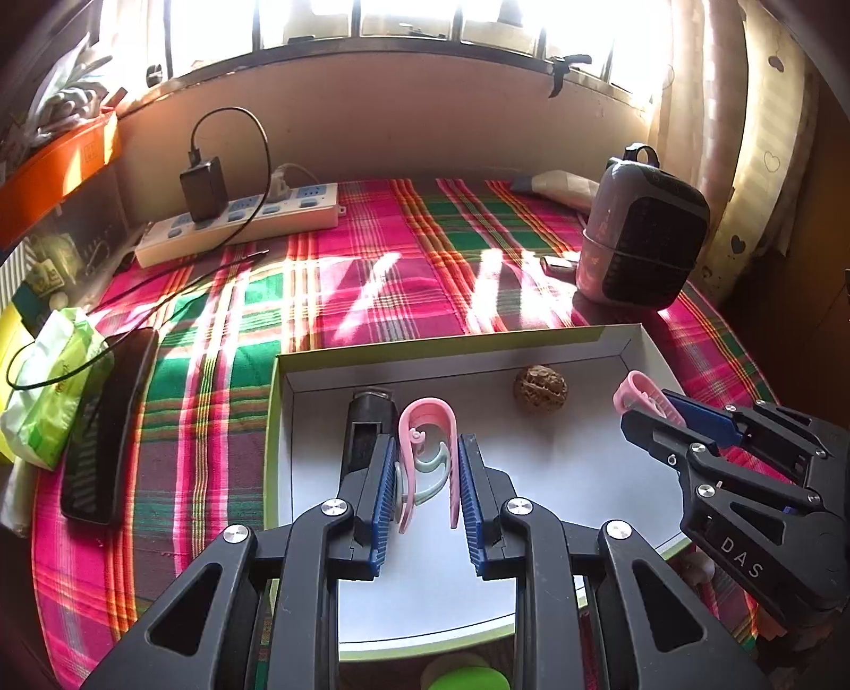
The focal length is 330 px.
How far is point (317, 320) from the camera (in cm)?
22.3
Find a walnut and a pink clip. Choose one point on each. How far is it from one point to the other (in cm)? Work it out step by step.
Walnut: pixel (538, 386), depth ≈ 17.0 cm
Pink clip: pixel (429, 411), depth ≈ 12.0 cm
Difference across the image ≈ 6.0 cm
Depth difference = 17.0 − 12.0 = 5.0 cm
Distance = √(difference across the image² + depth difference²) = √(6.0² + 5.0²) = 7.8 cm
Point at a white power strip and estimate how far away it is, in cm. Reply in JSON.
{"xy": [311, 207], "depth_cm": 29.0}
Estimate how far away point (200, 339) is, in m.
0.206
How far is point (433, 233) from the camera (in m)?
0.314
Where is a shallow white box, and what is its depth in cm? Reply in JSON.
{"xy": [571, 460], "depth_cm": 16.9}
